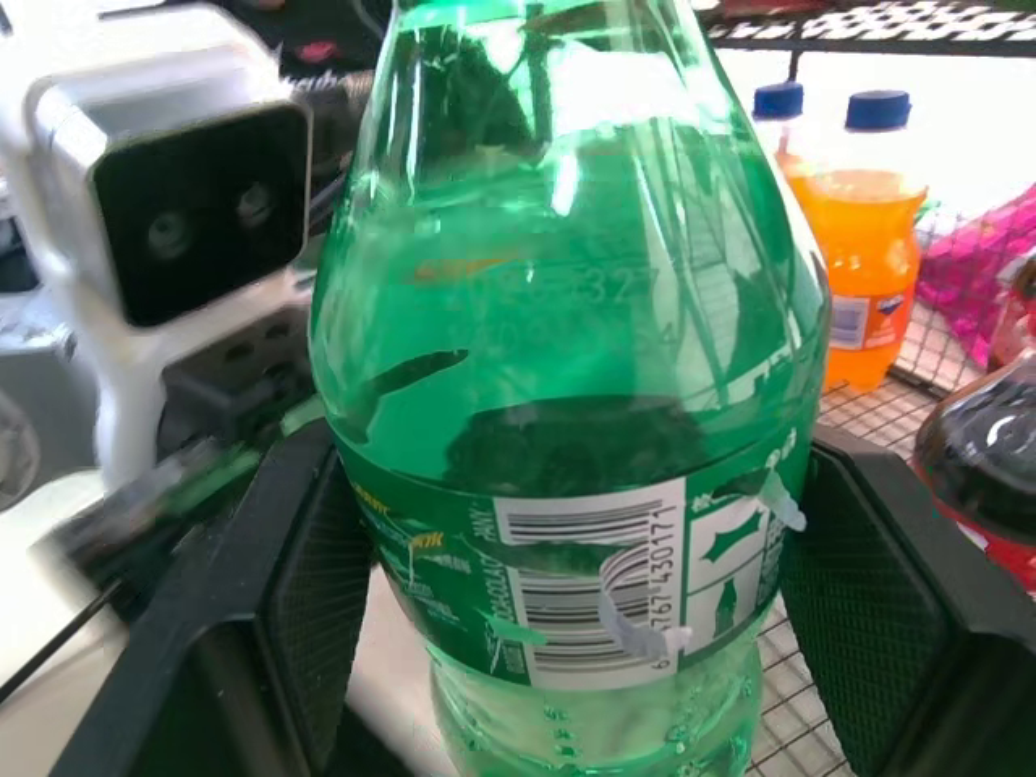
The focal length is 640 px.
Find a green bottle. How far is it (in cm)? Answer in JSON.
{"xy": [570, 501], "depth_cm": 5.8}
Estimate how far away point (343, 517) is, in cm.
7.4
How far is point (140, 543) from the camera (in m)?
0.105
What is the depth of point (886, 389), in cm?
36.4
